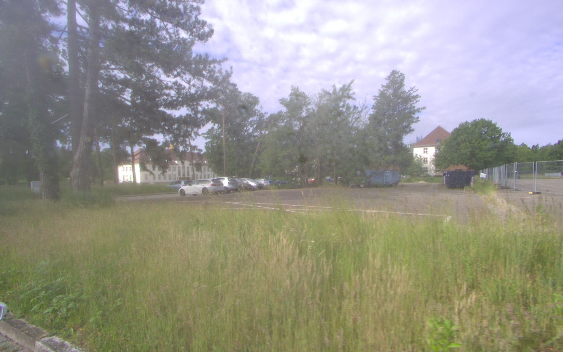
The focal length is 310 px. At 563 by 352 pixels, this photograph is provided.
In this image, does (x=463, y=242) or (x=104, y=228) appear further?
(x=104, y=228)

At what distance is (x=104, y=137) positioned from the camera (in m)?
70.7

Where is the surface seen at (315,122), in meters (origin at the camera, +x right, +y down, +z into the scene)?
(3.45, -5.19, 31.36)

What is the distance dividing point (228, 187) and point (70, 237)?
24750 mm

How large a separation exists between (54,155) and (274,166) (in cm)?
2292

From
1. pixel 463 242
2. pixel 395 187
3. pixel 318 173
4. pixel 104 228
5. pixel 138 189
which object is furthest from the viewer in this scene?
pixel 138 189

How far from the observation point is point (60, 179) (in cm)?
1480

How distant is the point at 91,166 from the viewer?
1501cm

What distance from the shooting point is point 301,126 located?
31437mm

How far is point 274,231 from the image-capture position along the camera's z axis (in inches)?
227

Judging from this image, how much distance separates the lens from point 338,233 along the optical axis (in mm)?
4705

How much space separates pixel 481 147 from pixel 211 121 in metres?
67.1

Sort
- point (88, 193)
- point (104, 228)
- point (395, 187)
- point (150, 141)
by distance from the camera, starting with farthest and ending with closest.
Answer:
1. point (150, 141)
2. point (395, 187)
3. point (88, 193)
4. point (104, 228)

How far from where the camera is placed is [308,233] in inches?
204

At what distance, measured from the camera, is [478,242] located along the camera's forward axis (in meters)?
3.68

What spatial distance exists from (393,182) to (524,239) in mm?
29478

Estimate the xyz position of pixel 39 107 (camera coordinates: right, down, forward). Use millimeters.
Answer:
(-11332, -3079, 14304)

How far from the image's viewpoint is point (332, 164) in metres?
29.6

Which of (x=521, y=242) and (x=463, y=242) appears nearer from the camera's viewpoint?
(x=521, y=242)

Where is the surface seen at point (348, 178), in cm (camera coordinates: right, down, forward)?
(682, 26, 3124)

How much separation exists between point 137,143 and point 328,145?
3162cm

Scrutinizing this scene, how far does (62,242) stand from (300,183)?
2666cm

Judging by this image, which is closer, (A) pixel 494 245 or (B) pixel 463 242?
(A) pixel 494 245
